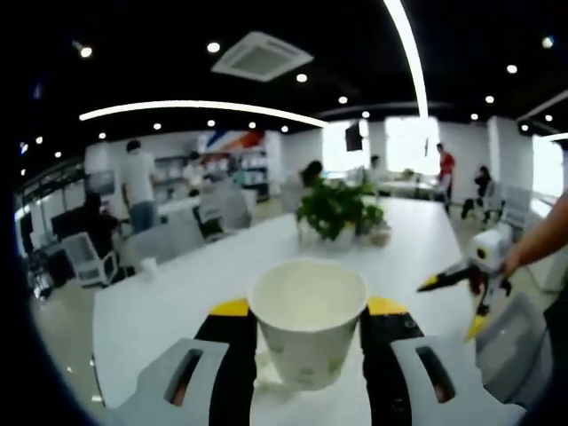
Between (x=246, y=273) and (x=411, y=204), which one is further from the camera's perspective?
(x=411, y=204)

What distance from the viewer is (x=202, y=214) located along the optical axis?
2.51 m

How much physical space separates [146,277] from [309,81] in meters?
4.07

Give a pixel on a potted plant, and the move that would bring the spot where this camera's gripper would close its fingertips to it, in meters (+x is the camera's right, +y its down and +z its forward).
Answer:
(337, 208), offset (0.136, -0.087, 0.580)

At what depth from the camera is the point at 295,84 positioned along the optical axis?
329.2 cm

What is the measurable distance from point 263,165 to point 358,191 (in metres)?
5.55

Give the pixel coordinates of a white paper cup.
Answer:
(308, 324)

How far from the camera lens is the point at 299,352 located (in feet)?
0.26

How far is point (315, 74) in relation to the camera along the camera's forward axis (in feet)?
9.41

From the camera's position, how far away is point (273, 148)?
6132 millimetres

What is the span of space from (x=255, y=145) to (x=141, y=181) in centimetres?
453.4

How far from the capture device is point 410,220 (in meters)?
1.10

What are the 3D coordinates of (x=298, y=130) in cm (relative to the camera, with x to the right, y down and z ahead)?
(-12.8, -308.6, 622.9)

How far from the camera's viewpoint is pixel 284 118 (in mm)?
5951

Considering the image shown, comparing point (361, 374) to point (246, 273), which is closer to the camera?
point (361, 374)

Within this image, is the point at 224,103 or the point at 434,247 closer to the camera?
the point at 434,247

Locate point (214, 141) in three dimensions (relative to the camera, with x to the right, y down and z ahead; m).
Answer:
(-2.486, -2.153, 4.618)

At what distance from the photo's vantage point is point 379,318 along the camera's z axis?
3.03 inches

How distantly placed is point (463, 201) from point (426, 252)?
461.5 cm
